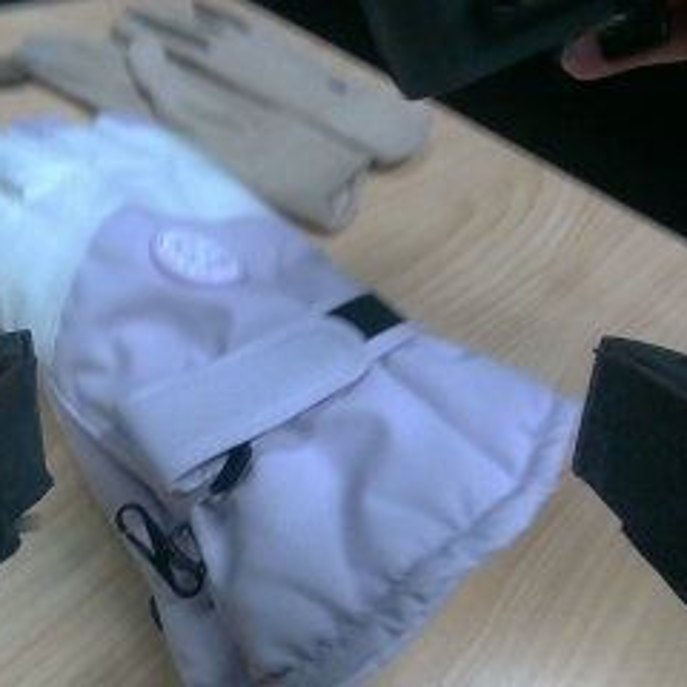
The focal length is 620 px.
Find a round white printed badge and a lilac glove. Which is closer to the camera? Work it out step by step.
Round white printed badge: pixel (196, 259), depth: about 18.3 cm
Lilac glove: pixel (322, 453), depth: about 15.1 cm
Compare the depths: 15.1 < 18.3
Closer: lilac glove
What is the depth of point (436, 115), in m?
0.450
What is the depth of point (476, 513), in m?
0.144
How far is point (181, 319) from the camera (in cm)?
17.4
